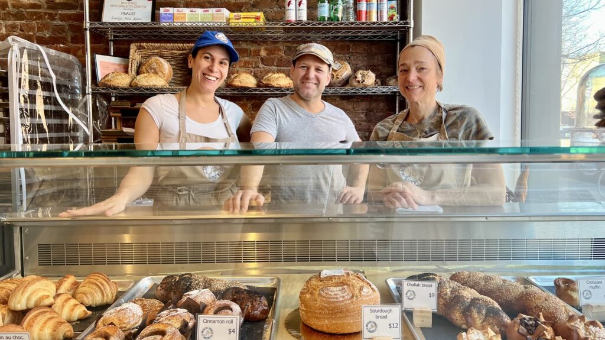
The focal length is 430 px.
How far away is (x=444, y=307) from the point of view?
3.92ft

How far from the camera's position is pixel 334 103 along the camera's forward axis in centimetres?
404

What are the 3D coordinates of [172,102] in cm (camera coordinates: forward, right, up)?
(231, -69, 36)

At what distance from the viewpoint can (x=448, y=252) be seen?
4.74 ft

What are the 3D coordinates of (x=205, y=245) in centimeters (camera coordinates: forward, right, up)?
(145, -32, -25)

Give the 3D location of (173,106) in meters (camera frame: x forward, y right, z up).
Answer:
(2.30, -0.68, 0.33)

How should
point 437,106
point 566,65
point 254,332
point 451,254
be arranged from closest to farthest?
1. point 254,332
2. point 451,254
3. point 437,106
4. point 566,65

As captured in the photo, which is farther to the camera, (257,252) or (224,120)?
(224,120)

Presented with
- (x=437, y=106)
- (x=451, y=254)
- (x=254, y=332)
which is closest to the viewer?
(x=254, y=332)

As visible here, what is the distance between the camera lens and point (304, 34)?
3.91 meters

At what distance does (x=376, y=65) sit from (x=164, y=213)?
3.09m

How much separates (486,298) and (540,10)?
320 cm

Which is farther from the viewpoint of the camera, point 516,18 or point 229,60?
point 516,18

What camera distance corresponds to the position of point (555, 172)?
125 cm

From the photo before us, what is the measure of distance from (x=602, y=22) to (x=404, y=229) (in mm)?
2563

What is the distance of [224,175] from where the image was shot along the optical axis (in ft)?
4.20

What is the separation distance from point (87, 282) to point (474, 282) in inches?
45.9

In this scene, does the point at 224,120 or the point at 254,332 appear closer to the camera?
the point at 254,332

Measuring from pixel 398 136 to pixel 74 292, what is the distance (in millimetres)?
1477

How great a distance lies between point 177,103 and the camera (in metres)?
2.32

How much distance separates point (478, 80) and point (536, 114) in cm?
56

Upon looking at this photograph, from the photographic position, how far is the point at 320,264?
1.48 metres

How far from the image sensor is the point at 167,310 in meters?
1.19
